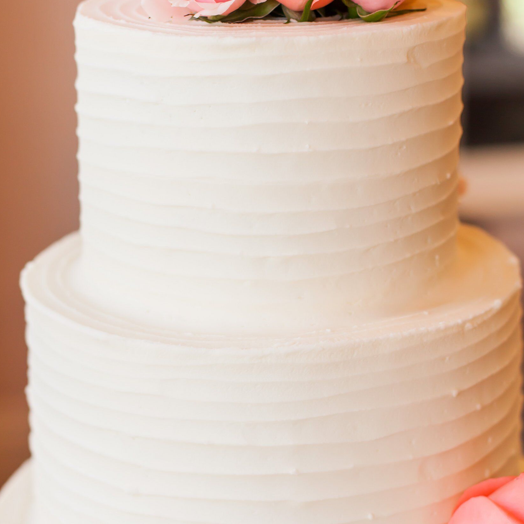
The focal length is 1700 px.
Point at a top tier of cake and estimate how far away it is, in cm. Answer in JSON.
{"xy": [266, 164], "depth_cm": 68.6}
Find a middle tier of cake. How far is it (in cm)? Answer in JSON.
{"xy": [266, 449], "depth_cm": 68.7}
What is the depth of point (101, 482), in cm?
71.9
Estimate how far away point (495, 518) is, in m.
0.69
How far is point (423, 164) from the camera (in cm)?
71.7
